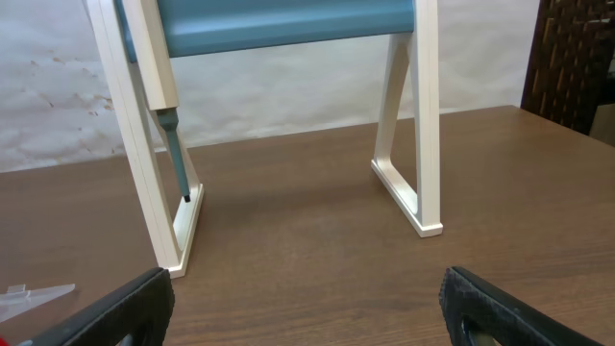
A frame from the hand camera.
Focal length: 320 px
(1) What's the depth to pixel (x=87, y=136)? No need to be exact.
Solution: 57 cm
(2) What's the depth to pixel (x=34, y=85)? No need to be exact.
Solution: 52 cm
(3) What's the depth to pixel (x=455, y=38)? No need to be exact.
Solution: 59 cm
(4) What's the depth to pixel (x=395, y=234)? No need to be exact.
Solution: 36 cm
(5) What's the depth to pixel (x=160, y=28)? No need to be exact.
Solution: 26 cm
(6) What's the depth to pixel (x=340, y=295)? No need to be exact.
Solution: 29 cm
